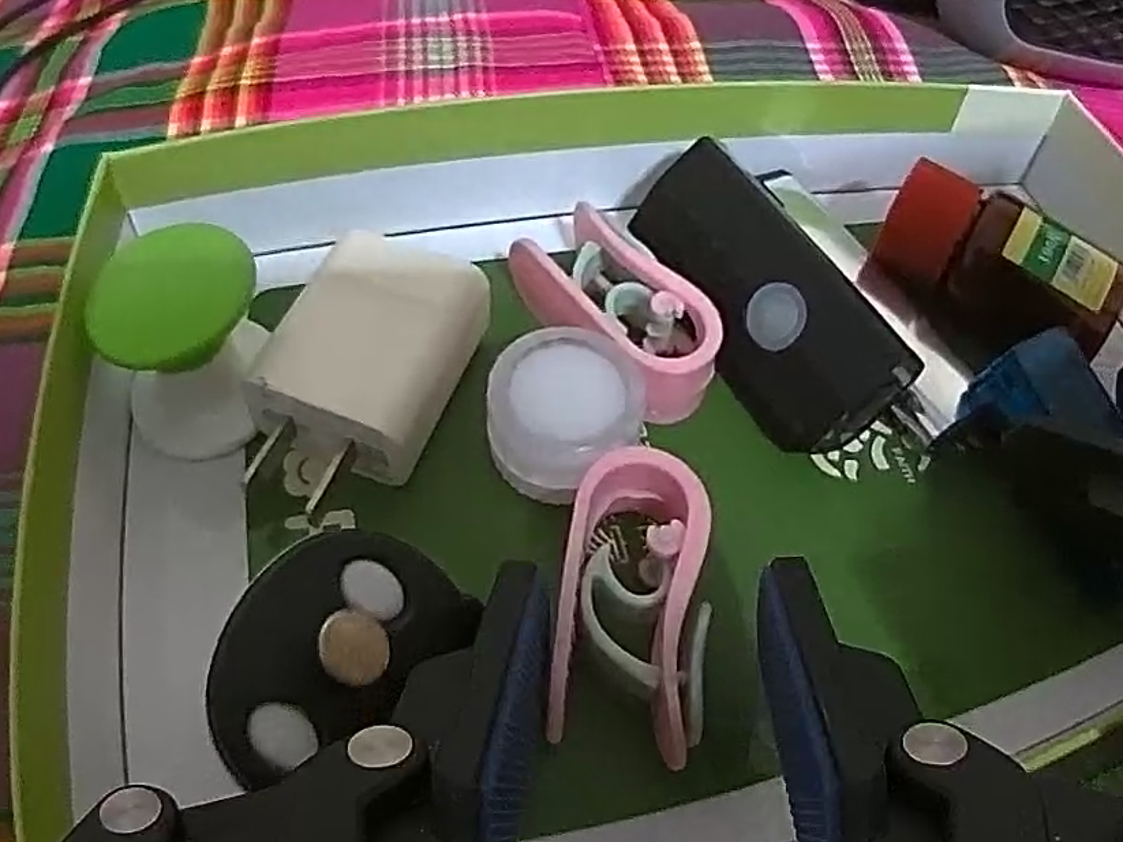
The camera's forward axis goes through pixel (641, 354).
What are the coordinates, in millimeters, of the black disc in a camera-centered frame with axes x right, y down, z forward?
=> (-40, 36, 99)
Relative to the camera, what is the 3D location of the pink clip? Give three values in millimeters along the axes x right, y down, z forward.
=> (5, 37, 118)
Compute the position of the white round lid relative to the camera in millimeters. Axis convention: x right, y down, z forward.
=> (-13, 6, 139)
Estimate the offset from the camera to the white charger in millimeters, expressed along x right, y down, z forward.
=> (-47, -2, 137)
